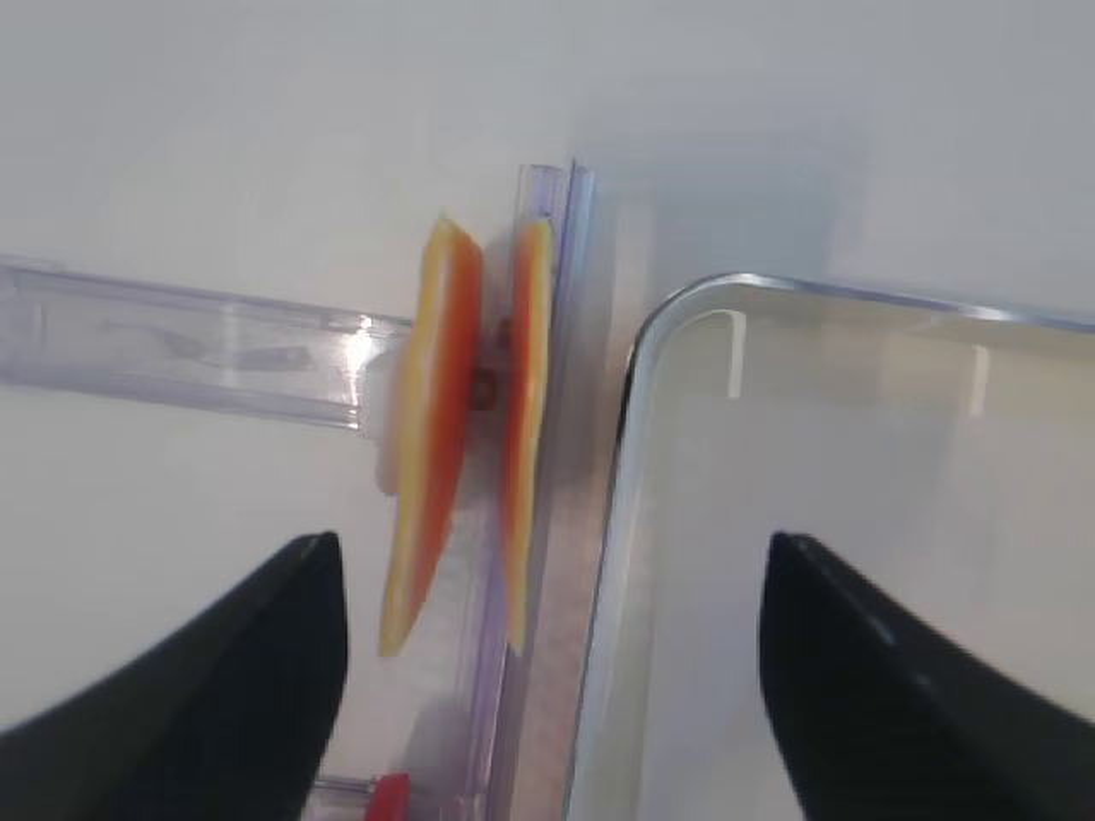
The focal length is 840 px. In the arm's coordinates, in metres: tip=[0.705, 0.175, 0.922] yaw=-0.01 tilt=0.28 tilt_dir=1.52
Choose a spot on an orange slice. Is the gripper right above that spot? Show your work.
Orange slice: at (438, 354)
Spot straight below the gripper: (544, 422)
Error right in the picture: about -0.020 m
Error up in the picture: about 0.028 m
Picture right, in the arm's axes = (cos(yaw), sin(yaw)) = (cos(-0.01), sin(-0.01)) = (1.000, -0.010)
Picture up, in the arm's axes = (-sin(yaw), cos(yaw)) = (0.010, 1.000)
Move = error right * picture right + error up * picture up = -0.020 * (1.000, -0.010) + 0.028 * (0.010, 1.000) = (-0.020, 0.028) m
New position = tip + move = (0.705, 0.175) + (-0.020, 0.028) = (0.685, 0.203) m
Length of the move = sqrt((-0.020)^2 + 0.028^2) = 0.034 m
Lined up (within 0.02 m)? 0.034 >= 0.02, so no
